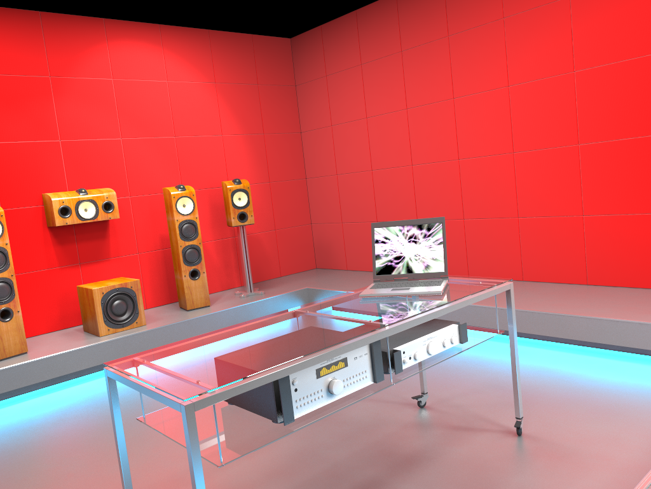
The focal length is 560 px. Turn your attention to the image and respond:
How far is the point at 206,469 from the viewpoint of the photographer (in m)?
2.47

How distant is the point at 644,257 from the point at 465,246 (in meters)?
1.39

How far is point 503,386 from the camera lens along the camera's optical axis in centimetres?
302

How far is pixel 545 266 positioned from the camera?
14.0ft

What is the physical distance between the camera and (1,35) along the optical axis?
4.23 m

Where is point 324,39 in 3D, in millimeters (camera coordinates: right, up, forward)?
(-10, 2049, 5652)

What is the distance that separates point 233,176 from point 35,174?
1800 millimetres

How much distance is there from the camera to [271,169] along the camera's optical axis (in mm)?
5882

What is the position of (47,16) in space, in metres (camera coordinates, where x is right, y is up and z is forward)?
(-2.19, 1.80, 4.44)

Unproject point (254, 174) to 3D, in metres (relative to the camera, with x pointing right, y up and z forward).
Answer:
(-0.72, 0.72, 5.74)

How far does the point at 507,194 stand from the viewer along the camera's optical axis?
4.41 metres

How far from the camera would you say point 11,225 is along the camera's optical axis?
4.28 m

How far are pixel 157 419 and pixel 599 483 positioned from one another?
1578mm

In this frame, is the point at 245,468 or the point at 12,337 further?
the point at 12,337

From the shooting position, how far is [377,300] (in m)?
2.28

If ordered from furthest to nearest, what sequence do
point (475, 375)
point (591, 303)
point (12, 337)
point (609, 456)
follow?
point (12, 337) → point (591, 303) → point (475, 375) → point (609, 456)

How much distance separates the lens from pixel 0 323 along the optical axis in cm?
375

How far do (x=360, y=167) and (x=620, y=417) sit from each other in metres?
3.53

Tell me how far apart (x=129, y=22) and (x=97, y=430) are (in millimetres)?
3476

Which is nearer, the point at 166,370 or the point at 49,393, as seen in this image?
the point at 166,370

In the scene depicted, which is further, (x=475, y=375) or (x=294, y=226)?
(x=294, y=226)

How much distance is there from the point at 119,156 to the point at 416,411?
338 centimetres

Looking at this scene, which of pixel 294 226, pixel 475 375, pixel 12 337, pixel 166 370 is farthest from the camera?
pixel 294 226
